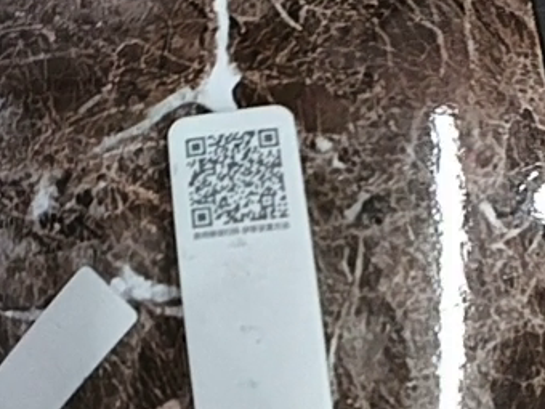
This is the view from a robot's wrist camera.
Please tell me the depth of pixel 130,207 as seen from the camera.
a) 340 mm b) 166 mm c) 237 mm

b)

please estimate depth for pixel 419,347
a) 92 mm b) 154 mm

b)

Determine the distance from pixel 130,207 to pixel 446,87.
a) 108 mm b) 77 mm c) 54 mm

a)

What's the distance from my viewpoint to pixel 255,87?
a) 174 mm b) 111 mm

a)

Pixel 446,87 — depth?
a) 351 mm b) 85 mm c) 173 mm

c)

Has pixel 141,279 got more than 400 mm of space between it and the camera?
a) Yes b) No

b)

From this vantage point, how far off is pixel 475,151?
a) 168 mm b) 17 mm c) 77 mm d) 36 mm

a)

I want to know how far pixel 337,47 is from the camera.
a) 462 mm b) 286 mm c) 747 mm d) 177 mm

d)

